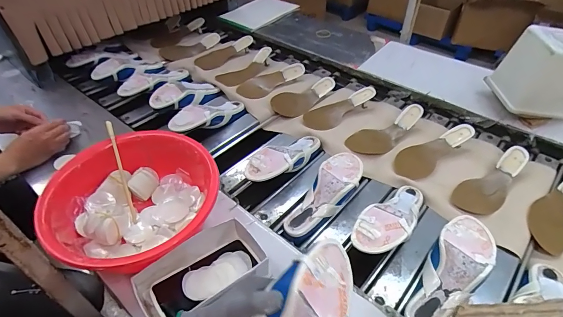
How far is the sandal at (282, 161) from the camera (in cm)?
77.2
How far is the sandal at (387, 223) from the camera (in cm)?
64.8
